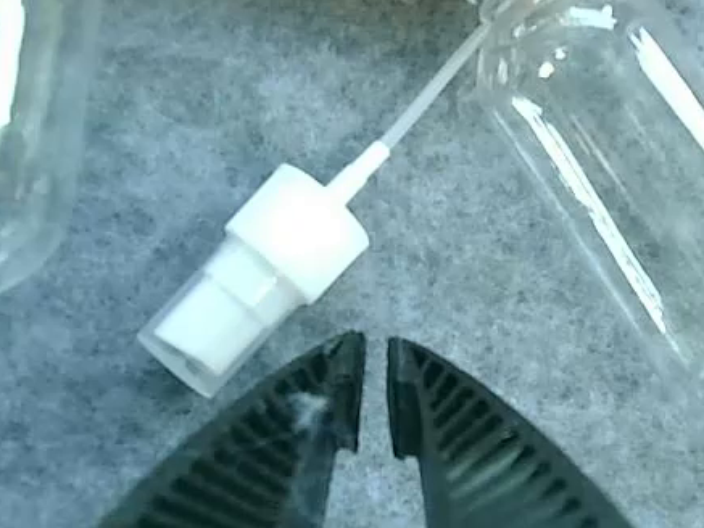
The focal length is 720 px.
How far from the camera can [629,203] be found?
0.157m

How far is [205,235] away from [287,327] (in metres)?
0.024

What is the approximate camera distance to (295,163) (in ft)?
0.483

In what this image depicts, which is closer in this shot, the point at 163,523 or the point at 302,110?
the point at 163,523

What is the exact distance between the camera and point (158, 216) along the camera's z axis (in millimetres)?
142

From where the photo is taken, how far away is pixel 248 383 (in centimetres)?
14.0

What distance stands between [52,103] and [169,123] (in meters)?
0.021

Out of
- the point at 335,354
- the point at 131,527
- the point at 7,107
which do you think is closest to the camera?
the point at 131,527

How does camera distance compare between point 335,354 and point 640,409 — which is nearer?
point 335,354

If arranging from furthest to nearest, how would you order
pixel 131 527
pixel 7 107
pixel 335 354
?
1. pixel 7 107
2. pixel 335 354
3. pixel 131 527

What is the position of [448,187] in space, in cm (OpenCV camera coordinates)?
(2.0, -1.6, 15.1)

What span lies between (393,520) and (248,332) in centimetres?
4.6

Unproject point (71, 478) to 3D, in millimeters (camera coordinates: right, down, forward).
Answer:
(-47, 36, 133)

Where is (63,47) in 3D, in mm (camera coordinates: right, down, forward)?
(-56, -42, 145)

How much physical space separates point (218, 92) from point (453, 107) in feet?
0.161

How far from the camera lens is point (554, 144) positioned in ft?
0.514

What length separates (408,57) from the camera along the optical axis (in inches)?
6.10

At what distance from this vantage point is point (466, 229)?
150 millimetres

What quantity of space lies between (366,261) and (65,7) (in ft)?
0.253

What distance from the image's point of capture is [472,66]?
0.514 feet

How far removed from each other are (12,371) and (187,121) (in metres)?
0.055

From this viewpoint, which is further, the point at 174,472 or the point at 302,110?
the point at 302,110

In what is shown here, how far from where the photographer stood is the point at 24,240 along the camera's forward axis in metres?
0.138
